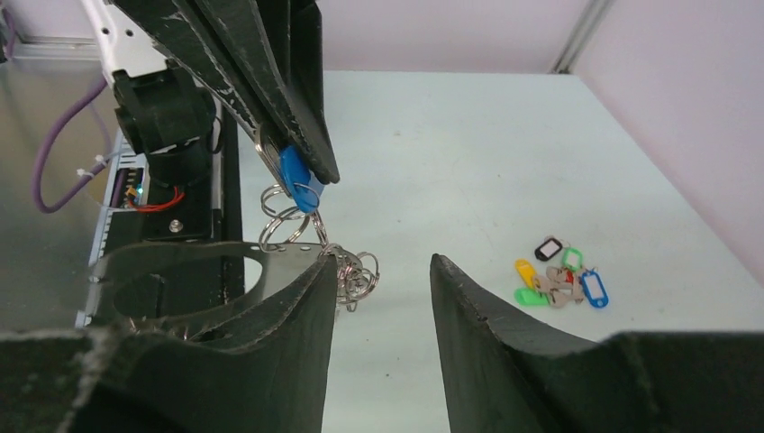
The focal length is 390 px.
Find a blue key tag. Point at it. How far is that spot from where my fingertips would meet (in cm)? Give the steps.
Where the fingertips would meet: pixel (383, 262), depth ≈ 14.9 cm
Blue key tag: pixel (593, 284), depth ≈ 48.9 cm
Ahead = object depth - fingertip depth = 48.9 - 14.9 = 34.0 cm
Right of the fingertips ≈ 26.5 cm
Down from the fingertips ≈ 6.7 cm
Total distance = sqrt(ahead^2 + right^2 + down^2) = sqrt(34.0^2 + 26.5^2 + 6.7^2) = 43.6 cm
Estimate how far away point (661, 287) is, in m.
0.520
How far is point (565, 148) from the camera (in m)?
0.671
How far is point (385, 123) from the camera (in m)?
0.626
